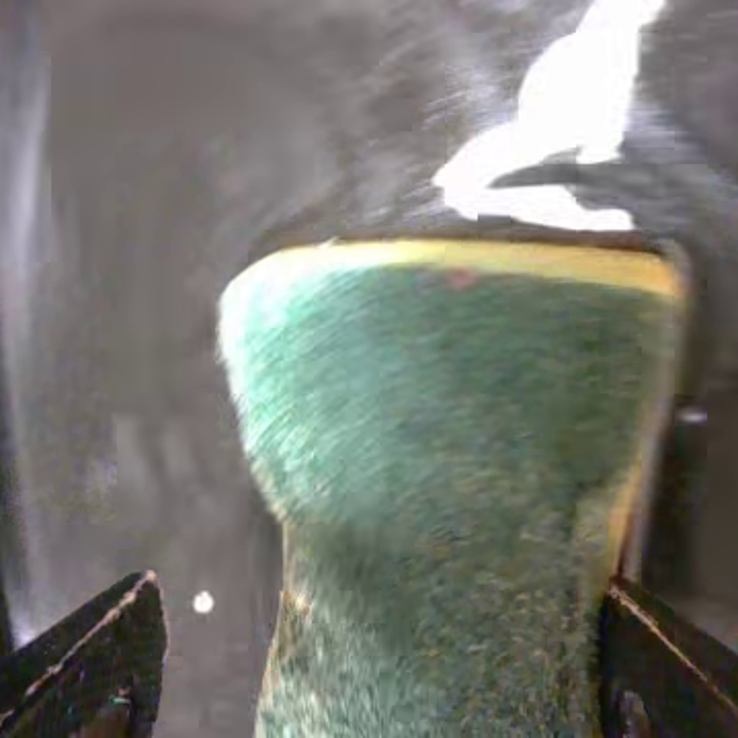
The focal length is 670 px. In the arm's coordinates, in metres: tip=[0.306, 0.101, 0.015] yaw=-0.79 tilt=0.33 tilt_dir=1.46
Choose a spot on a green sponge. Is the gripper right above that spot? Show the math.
Green sponge: at (452, 452)
Going straight down, the gripper lands at: (372, 610)
Gap right in the image ≈ 0.011 m
Gap up in the image ≈ 0.024 m
Image right, in the arm's axes = (cos(yaw), sin(yaw)) = (cos(-0.79), sin(-0.79)) = (0.704, -0.710)
Image up, in the arm's axes = (-sin(yaw), cos(yaw)) = (0.710, 0.704)
Move = gap right * image right + gap up * image up = 0.011 * (0.704, -0.710) + 0.024 * (0.710, 0.704) = (0.025, 0.009) m
Goal = tip + move = (0.306, 0.101) + (0.025, 0.009) = (0.331, 0.110) m
Length of the move = sqrt(0.025^2 + 0.009^2) = 0.027 m
Lined up (within 0.02 m)? 0.027 >= 0.02, so no
